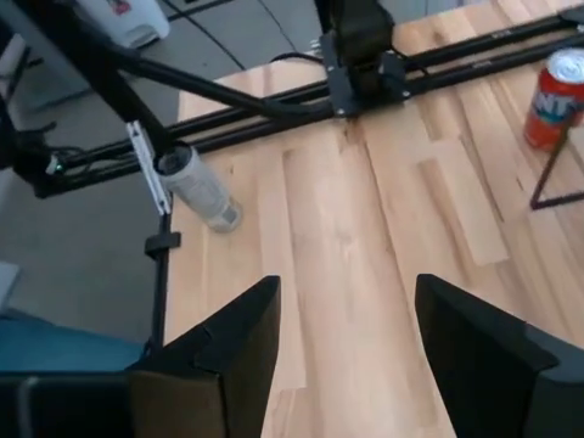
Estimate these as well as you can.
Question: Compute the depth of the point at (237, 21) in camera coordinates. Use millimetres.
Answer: 2356 millimetres

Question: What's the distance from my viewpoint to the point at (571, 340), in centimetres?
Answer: 40.7 centimetres

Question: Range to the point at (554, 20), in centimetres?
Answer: 60.2 centimetres

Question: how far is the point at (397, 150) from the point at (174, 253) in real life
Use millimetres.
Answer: 378 millimetres

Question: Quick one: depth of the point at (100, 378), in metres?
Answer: 0.035 metres

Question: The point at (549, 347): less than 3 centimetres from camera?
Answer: no

